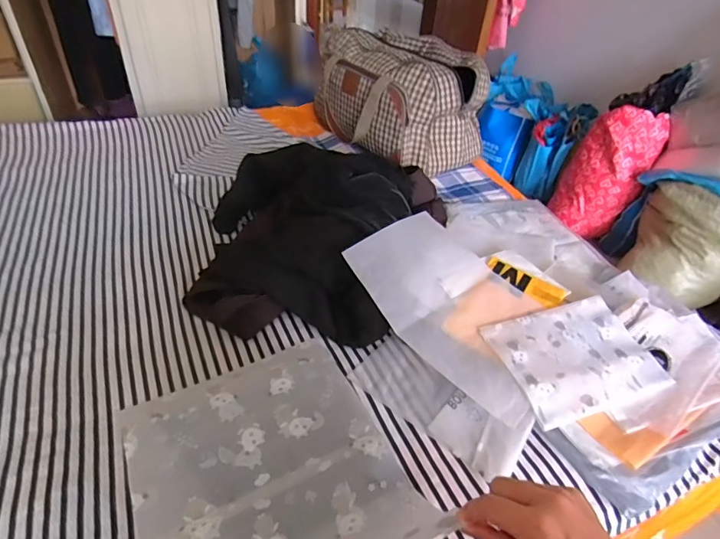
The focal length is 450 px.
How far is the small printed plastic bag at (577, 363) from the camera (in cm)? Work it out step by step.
Edges: (481, 328), (673, 383)
Physical size ~ 34.8 cm
Size in pixels = sqrt((673 - 481)**2 + (383 - 328)**2) = 200 px
Depth = focal length * physical size / size in pixels = 450 * 34.8 / 200 = 78.3 cm
